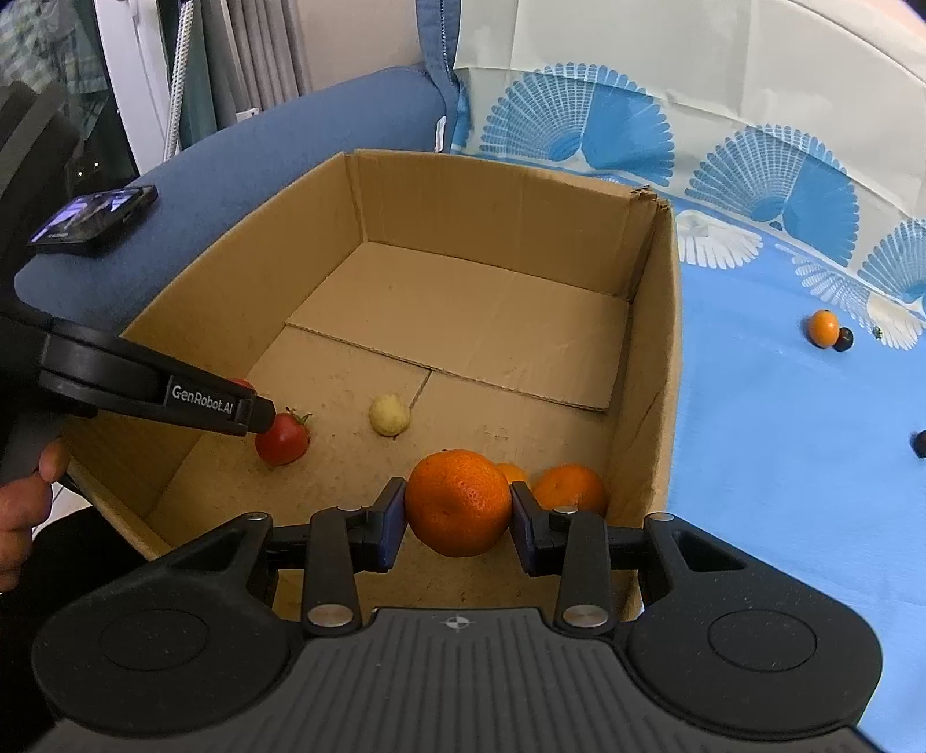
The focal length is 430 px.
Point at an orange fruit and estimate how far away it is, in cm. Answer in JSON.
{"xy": [458, 497], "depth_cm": 12.2}
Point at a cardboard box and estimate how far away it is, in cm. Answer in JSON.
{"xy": [513, 299], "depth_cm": 35.6}
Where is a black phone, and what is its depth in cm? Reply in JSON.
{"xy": [127, 205], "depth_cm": 23.1}
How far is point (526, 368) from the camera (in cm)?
30.7
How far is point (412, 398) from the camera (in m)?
0.296
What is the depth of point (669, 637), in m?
0.049
